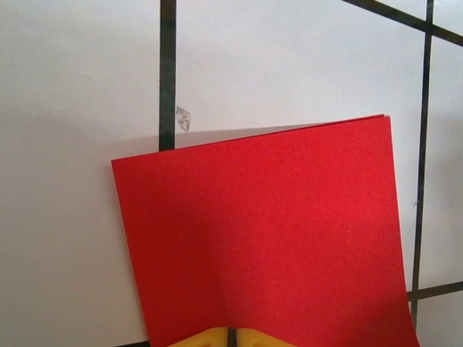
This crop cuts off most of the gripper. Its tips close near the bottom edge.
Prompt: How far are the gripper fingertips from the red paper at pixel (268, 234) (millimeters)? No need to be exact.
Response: about 31 millimeters

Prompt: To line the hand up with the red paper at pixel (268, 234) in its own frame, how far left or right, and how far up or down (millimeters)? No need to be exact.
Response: right by 10 millimeters / up by 24 millimeters

